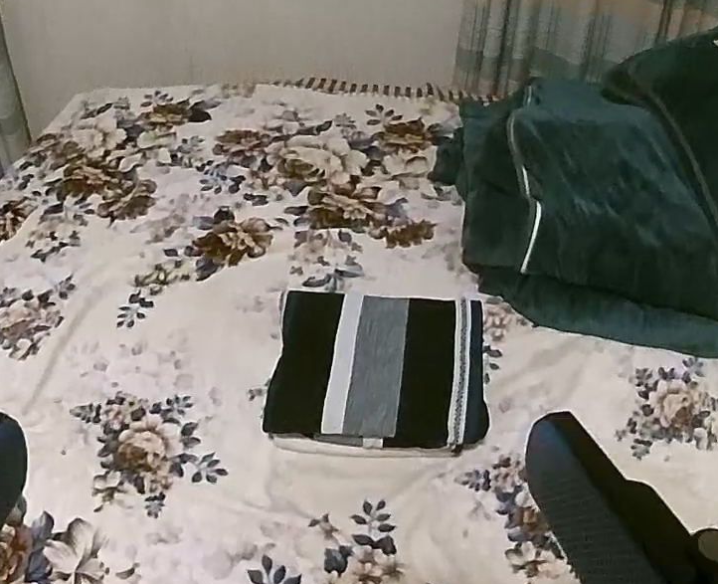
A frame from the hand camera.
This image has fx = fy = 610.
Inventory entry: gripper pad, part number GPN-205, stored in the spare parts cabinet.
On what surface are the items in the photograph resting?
The items are resting on a bed with a floral cover.

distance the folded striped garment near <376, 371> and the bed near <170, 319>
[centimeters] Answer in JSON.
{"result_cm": 36.0}

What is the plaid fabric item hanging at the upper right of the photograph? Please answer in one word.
Curtain

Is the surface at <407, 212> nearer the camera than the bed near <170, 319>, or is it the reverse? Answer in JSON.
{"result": "bed near <170, 319>"}

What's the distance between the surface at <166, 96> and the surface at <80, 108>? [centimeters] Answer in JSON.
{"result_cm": 23.4}

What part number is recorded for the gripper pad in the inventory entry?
The part number recorded for the gripper pad is GPN-205.

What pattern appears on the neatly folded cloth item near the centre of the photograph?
Black, white and grey stripes

